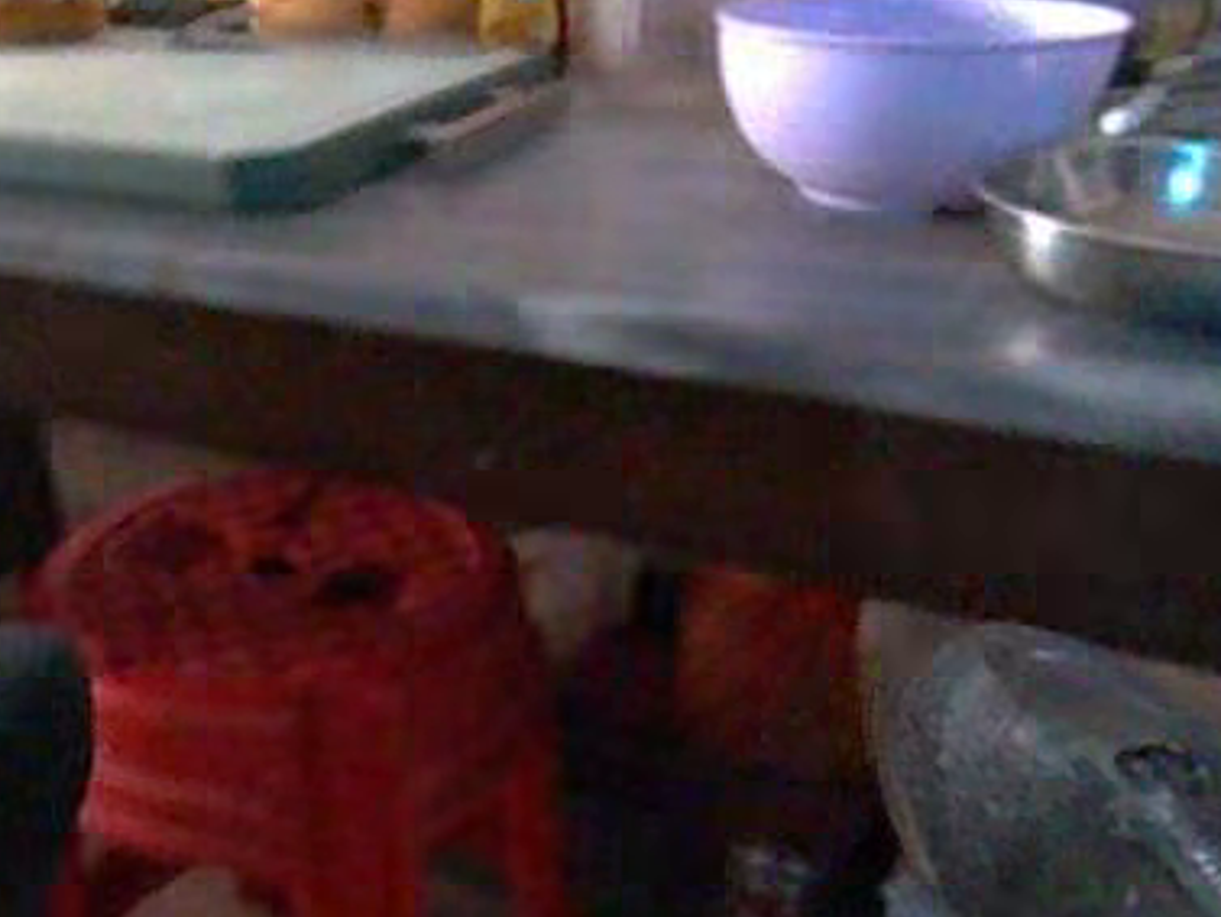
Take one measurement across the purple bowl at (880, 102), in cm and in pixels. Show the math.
Actual span ≈ 11.8 cm
Opposite edges: (730, 102), (1096, 102)
Apparent span = 1096 - 730 = 366 px
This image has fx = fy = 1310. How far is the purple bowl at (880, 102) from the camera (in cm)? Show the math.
Depth = focal length * actual span / apparent span = 1310 * 11.8 / 366 = 42.2 cm
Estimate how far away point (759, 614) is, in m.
0.932
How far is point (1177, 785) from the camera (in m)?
0.073
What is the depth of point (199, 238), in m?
0.457
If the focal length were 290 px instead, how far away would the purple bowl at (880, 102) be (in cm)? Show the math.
Depth = focal length * actual span / apparent span = 290 * 11.8 / 366 = 9.3 cm
